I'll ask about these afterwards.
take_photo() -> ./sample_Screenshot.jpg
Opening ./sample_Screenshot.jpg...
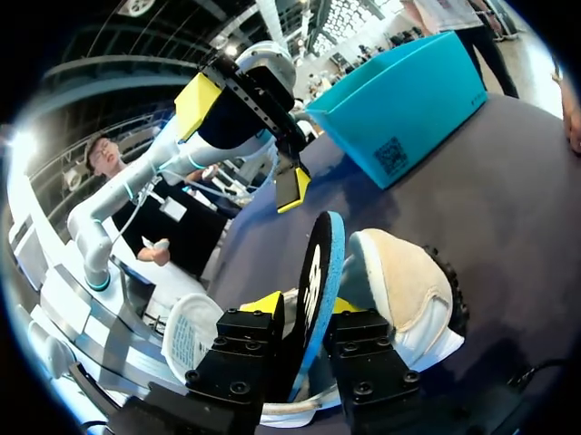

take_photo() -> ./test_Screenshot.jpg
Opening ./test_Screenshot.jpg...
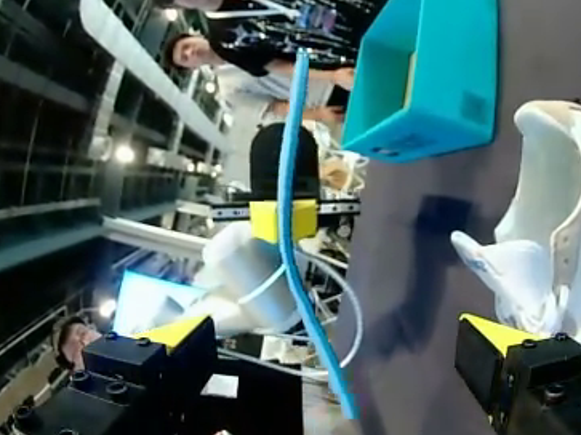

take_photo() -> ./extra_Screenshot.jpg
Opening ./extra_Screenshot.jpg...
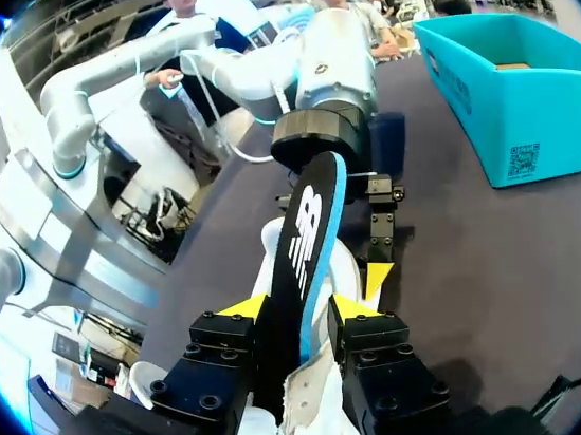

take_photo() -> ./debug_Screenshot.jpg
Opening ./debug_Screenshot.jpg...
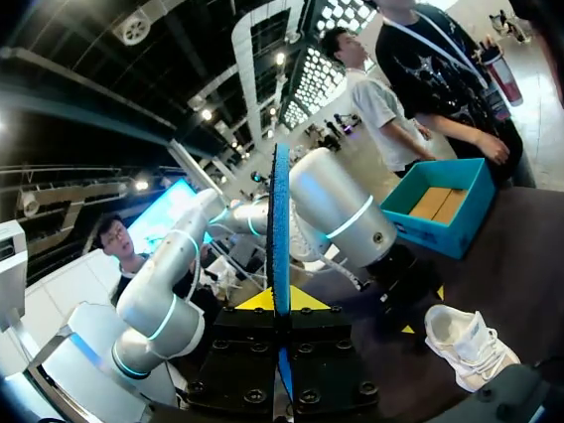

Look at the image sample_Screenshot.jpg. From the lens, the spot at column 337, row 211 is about 33.1 cm away.
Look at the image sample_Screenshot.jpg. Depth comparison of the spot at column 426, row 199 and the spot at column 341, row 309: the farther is the spot at column 426, row 199.
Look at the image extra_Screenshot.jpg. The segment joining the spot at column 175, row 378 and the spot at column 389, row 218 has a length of 18.6 cm.
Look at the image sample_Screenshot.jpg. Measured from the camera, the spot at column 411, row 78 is 16.7 cm away.
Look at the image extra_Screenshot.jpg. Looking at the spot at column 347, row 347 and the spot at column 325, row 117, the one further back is the spot at column 325, row 117.
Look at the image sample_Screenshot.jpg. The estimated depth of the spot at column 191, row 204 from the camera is 84.4 cm.
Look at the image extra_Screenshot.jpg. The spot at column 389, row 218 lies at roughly 18.0 cm from the camera.
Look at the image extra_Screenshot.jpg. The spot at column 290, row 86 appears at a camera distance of 27.0 cm.
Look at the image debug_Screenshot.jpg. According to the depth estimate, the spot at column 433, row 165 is 65.3 cm from the camera.
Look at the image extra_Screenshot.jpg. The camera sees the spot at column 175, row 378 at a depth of 5.1 cm.
